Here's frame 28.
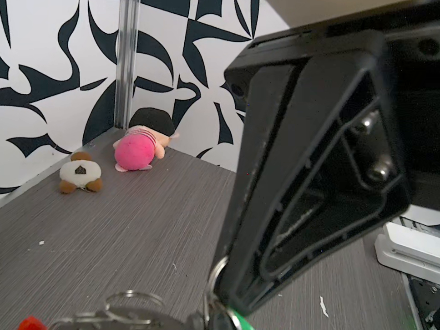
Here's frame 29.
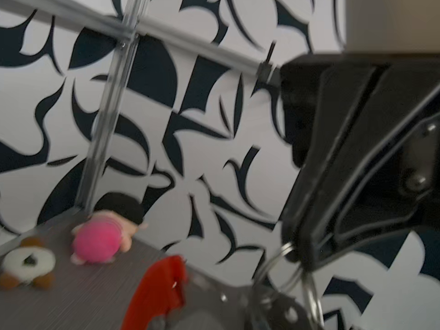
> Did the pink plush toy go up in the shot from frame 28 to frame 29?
no
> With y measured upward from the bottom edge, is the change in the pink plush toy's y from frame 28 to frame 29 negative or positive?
negative
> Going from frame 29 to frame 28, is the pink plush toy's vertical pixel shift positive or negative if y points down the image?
negative
